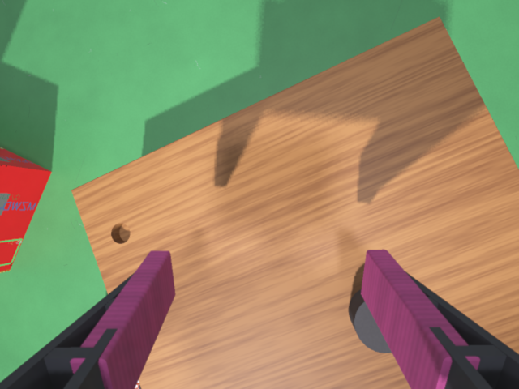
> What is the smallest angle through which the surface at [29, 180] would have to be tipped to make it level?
Around 90 degrees.
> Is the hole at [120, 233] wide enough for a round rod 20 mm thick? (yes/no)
No.
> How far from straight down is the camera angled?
Around 8 degrees.
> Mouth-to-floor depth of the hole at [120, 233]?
Around 7 mm.
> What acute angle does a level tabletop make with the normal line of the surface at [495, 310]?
Around 90 degrees.
